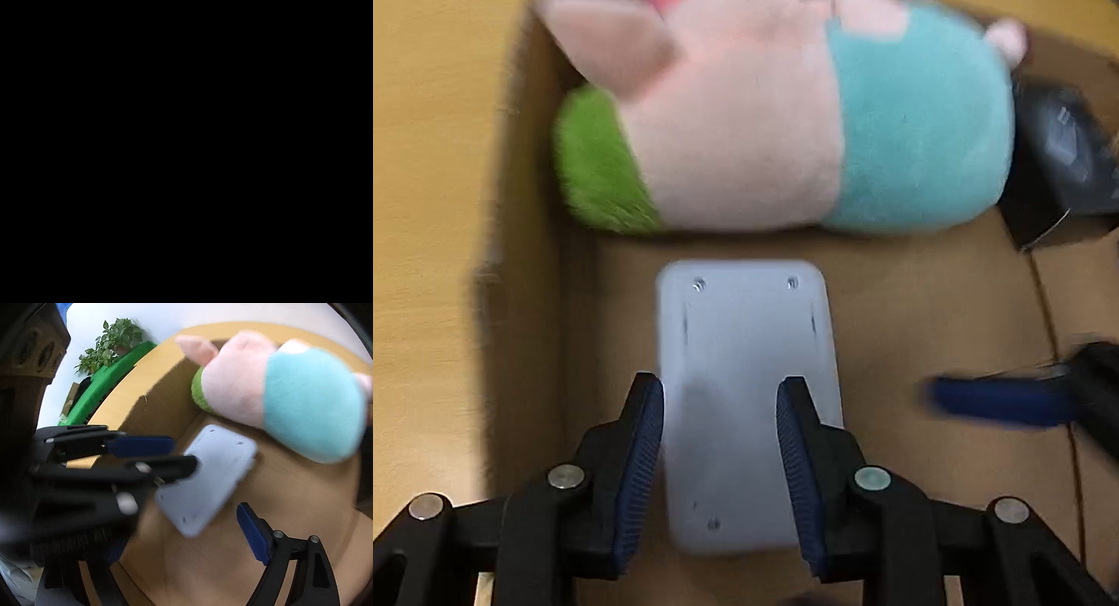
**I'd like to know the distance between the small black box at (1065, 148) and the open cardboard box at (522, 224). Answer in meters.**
A string stretched from the small black box at (1065, 148) to the open cardboard box at (522, 224) would measure 0.286 meters.

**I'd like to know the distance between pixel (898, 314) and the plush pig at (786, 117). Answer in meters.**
A string stretched from pixel (898, 314) to the plush pig at (786, 117) would measure 0.108 meters.

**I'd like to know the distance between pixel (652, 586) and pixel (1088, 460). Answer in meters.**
A string stretched from pixel (652, 586) to pixel (1088, 460) would measure 0.240 meters.

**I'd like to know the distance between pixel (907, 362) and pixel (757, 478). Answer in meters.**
A string stretched from pixel (907, 362) to pixel (757, 478) would measure 0.093 meters.

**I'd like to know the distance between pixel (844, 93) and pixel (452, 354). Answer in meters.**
A string stretched from pixel (844, 93) to pixel (452, 354) would measure 0.192 meters.

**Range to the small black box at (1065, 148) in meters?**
The distance between the lens and the small black box at (1065, 148) is 0.224 meters.

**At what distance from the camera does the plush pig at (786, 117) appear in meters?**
The camera is separated from the plush pig at (786, 117) by 0.159 meters.

